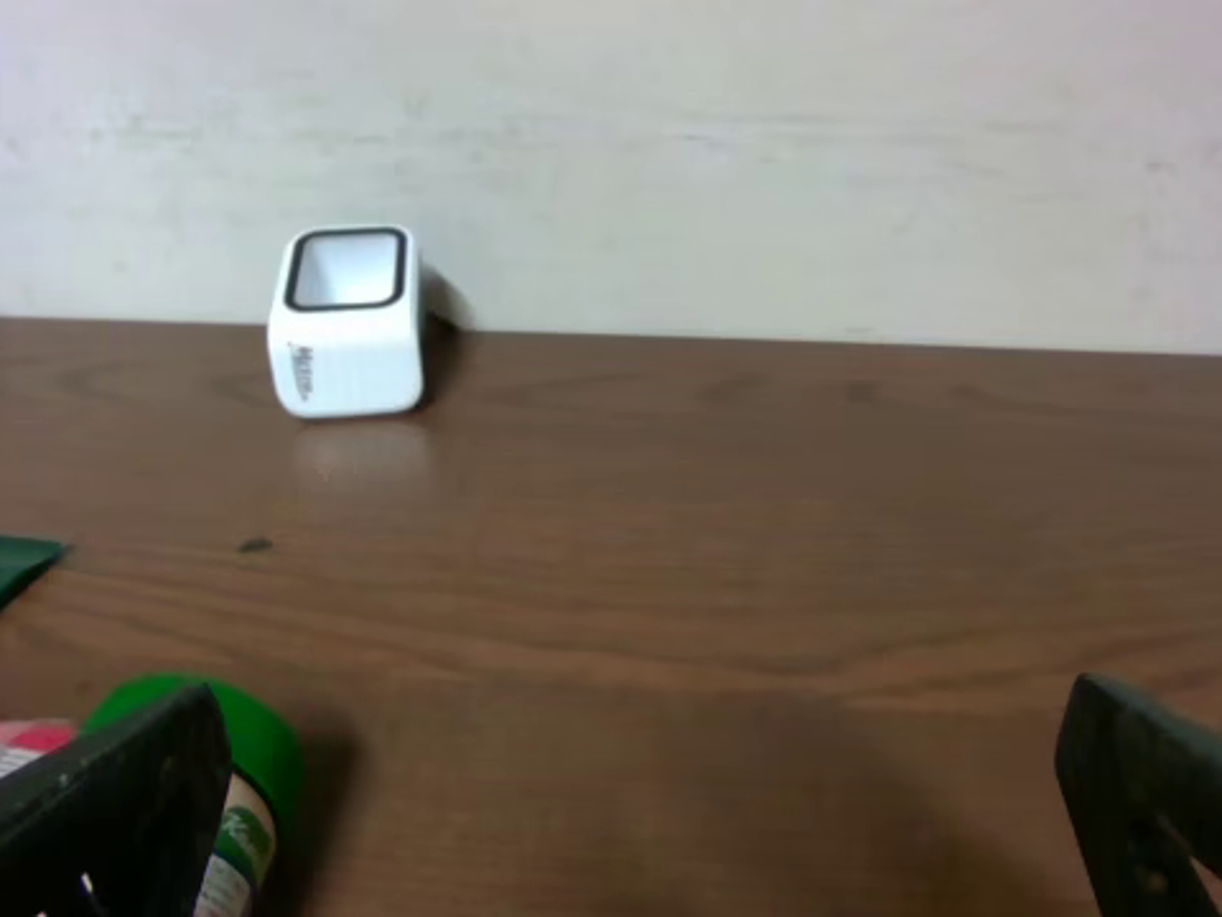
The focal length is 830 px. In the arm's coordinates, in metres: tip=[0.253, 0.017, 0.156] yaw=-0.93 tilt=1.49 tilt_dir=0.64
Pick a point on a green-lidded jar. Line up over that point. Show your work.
Green-lidded jar: at (268, 765)
Where the gripper would land: below the picture
Gap right in the picture ≈ -0.109 m
Gap up in the picture ≈ 0.096 m
Picture right, in the arm's axes = (cos(yaw), sin(yaw)) = (cos(-0.93), sin(-0.93)) = (0.598, -0.802)
Picture up, in the arm's axes = (-sin(yaw), cos(yaw)) = (0.802, 0.598)
Move = gap right × picture right + gap up × picture up = -0.109 × (0.598, -0.802) + 0.096 × (0.802, 0.598) = (0.012, 0.145) m
Target = tip + move = (0.253, 0.017) + (0.012, 0.145) = (0.265, 0.162) m
Length of the move = √(0.012² + 0.145²) = 0.145 m
Already lined up (within 0.02 m)? 0.145 ≥ 0.02, so no
